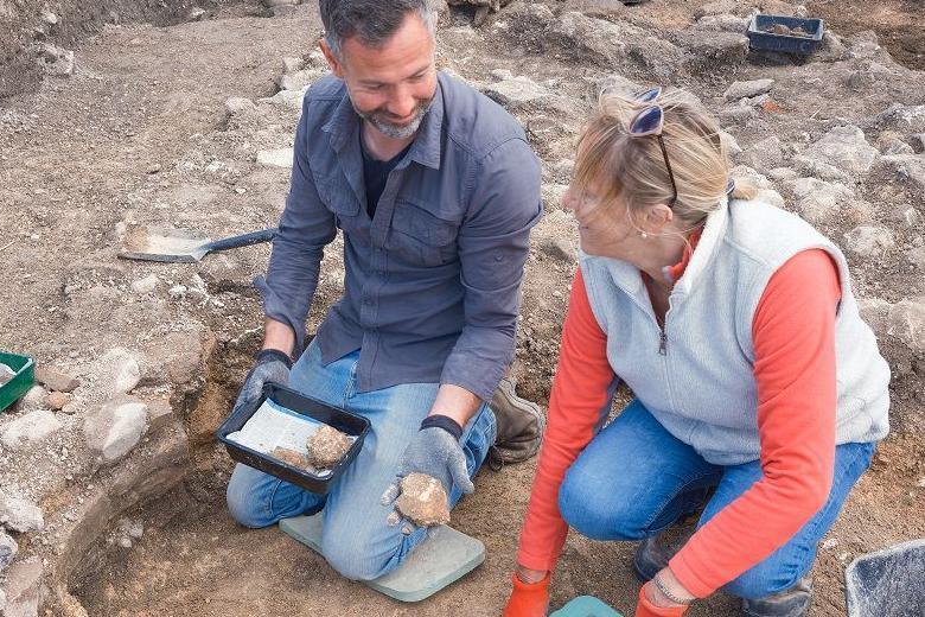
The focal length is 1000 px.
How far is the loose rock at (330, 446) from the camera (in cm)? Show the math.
Edge pixels: (342, 432), (315, 467)
Actual size ≈ 12.5 cm
Size in the image = √((342 − 315)² + (467 − 432)²) = 44 px
Distance from the camera = focal length × actual size ÷ size in the image = 1000 × 12.5 ÷ 44 = 284.1 cm
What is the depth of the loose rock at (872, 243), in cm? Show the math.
Edge pixels: (843, 239), (894, 243)
Actual size ≈ 19.2 cm
Size in the image = √((894 − 843)² + (243 − 239)²) = 51 px
Distance from the camera = focal length × actual size ÷ size in the image = 1000 × 19.2 ÷ 51 = 376.5 cm
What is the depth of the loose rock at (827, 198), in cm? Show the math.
Edge pixels: (792, 196), (854, 196)
Actual size ≈ 24.8 cm
Size in the image = 854 − 792 = 62 px
Distance from the camera = focal length × actual size ÷ size in the image = 1000 × 24.8 ÷ 62 = 400.0 cm
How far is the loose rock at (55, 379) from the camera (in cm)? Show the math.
Edge pixels: (36, 369), (77, 387)
Actual size ≈ 13.7 cm
Size in the image = √((77 − 36)² + (387 − 369)²) = 45 px
Distance from the camera = focal length × actual size ÷ size in the image = 1000 × 13.7 ÷ 45 = 304.4 cm
